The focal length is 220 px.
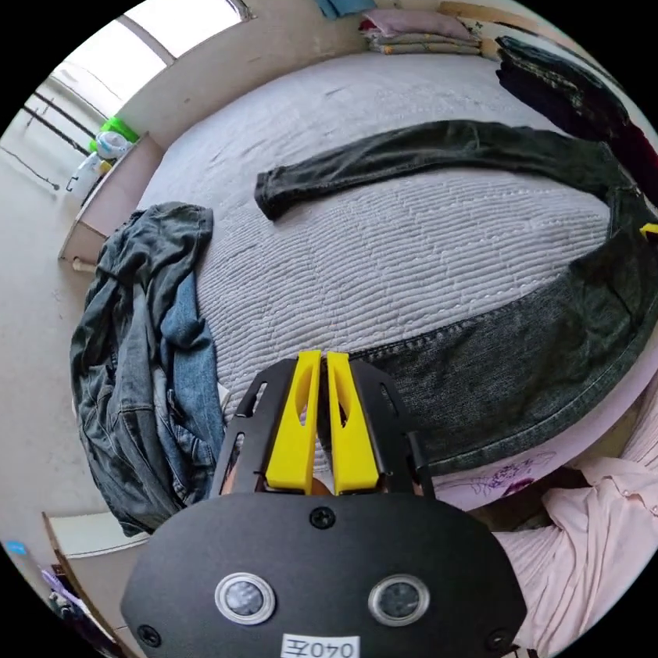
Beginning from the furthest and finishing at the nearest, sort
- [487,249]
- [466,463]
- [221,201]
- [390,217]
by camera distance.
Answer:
[221,201] → [390,217] → [487,249] → [466,463]

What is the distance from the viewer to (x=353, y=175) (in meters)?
0.343

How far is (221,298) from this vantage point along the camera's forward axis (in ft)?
1.150

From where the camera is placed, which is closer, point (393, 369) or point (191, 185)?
point (393, 369)

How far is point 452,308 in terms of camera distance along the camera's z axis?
0.231 metres

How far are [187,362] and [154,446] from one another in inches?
5.81

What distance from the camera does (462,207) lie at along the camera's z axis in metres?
0.268

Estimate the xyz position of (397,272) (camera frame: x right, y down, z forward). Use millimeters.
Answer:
(86, -72, 266)

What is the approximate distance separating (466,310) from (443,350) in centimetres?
5.6

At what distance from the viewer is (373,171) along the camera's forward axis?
1.097 ft

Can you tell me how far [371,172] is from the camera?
335 mm

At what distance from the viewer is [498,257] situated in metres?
0.231

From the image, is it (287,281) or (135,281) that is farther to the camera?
(135,281)

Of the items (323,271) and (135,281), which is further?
(135,281)

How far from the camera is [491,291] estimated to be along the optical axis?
0.222m

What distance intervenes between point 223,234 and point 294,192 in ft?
0.597

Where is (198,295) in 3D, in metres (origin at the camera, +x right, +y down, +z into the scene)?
(-0.251, -0.070, 0.382)

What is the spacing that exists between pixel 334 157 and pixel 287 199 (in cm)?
14.0

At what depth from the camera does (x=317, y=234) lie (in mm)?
330

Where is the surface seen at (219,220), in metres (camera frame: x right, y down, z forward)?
(-0.252, -0.257, 0.447)

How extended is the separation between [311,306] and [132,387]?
30.6 centimetres

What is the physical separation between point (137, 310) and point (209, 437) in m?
0.303

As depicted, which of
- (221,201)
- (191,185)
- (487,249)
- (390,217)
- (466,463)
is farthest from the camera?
(191,185)
